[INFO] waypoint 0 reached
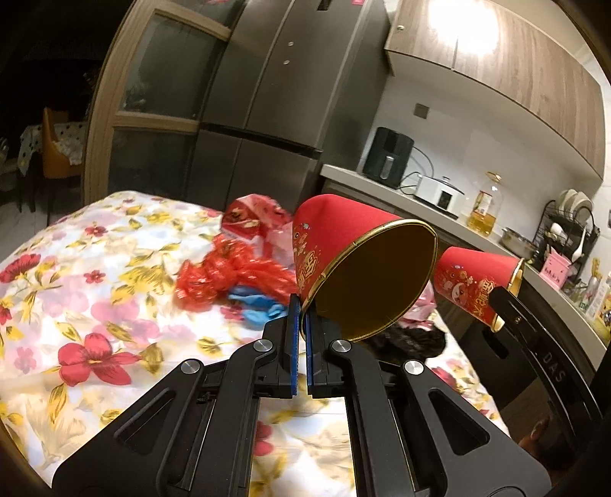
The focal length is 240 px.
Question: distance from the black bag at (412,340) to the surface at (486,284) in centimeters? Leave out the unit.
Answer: 9.6

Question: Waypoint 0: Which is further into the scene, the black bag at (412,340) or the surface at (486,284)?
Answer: black bag at (412,340)

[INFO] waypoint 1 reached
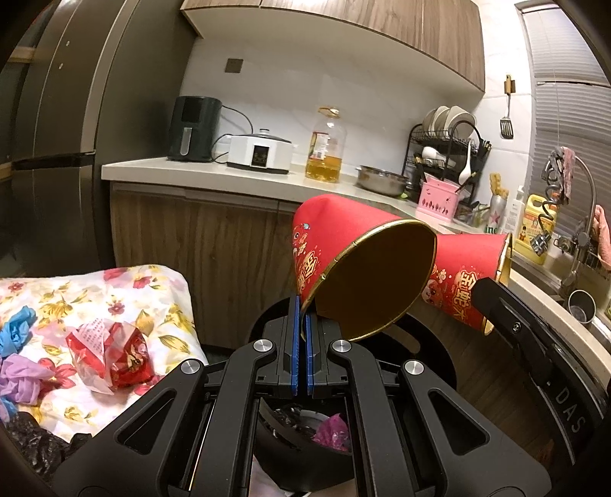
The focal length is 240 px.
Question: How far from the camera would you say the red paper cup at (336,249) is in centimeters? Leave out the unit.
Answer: 9.8

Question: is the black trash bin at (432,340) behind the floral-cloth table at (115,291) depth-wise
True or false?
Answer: false

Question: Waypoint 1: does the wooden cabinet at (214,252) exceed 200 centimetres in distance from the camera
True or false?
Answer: false

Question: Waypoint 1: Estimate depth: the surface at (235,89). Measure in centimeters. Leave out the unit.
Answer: 98.1

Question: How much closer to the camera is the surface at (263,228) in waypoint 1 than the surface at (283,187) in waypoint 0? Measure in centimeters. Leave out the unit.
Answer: 20.1

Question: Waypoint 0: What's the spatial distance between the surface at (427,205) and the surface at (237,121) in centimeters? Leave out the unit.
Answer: 98.8

